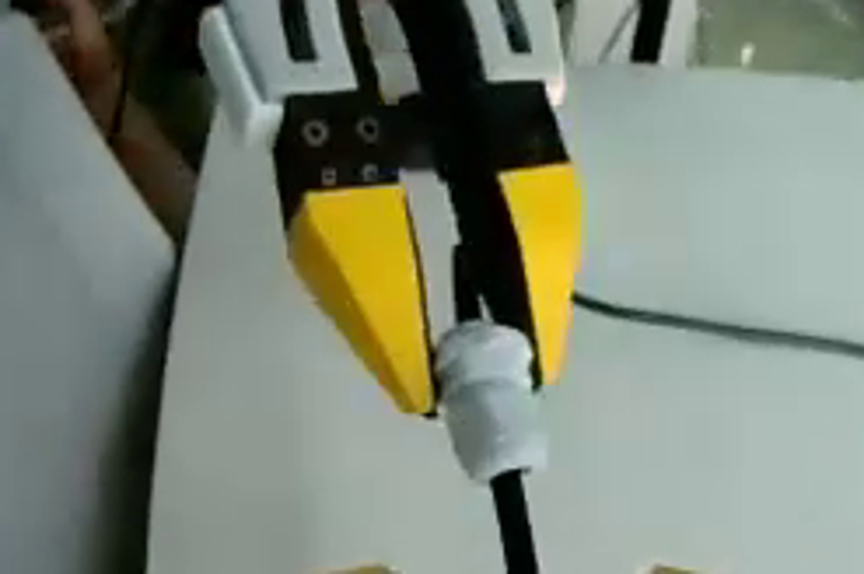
Side to side, the width of the gland is about 0.8 inches.
The z-distance from the camera to the gland is 5.6 inches.
